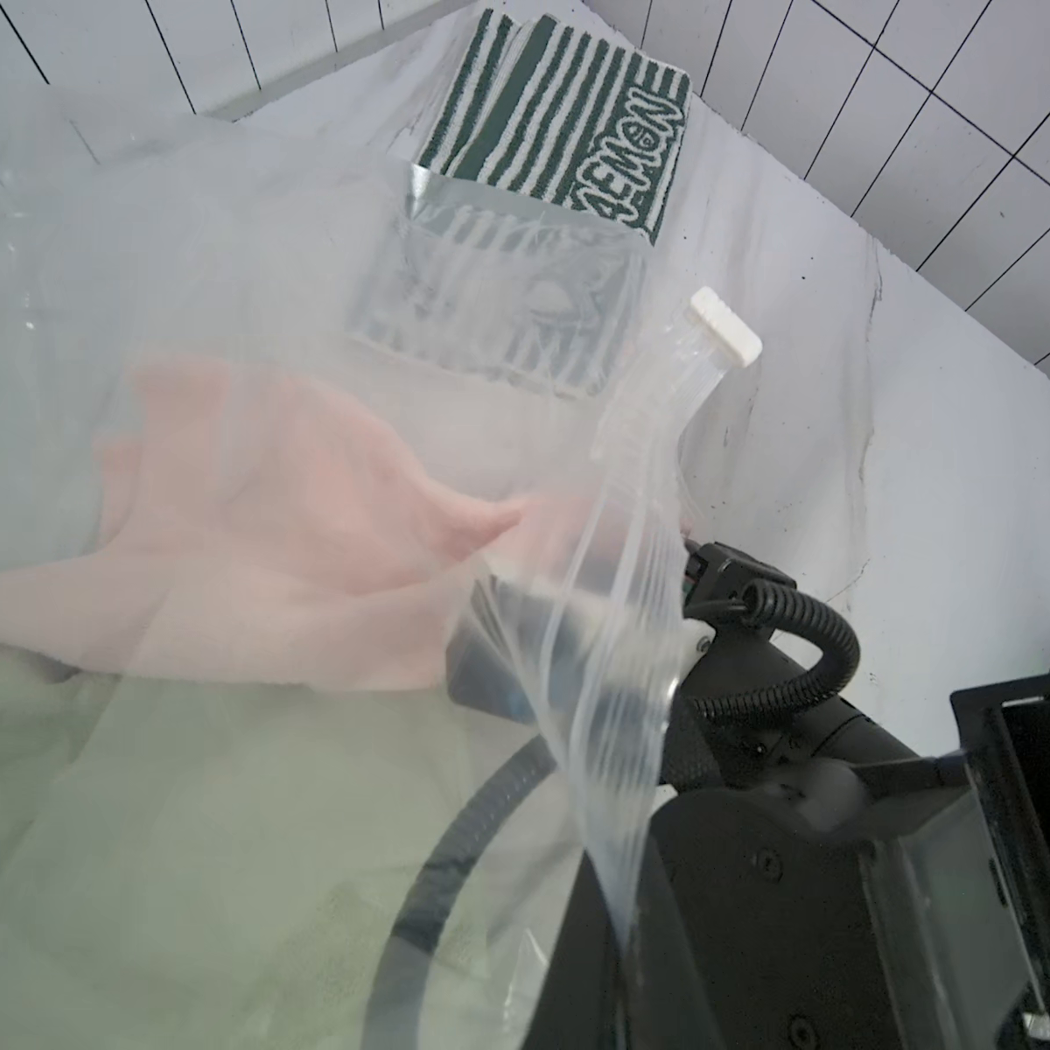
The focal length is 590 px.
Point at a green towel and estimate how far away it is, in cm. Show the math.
Location: (559, 125)
Edge pixels: (454, 81), (677, 154)
Apparent span = sqrt((677 - 454)**2 + (154 - 81)**2) = 235 px
Physical span ~ 18.8 cm
Depth = focal length * physical span / apparent span = 590 * 18.8 / 235 = 47.2 cm
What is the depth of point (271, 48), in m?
0.45
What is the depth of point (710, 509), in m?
0.40
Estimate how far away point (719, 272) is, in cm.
46.8
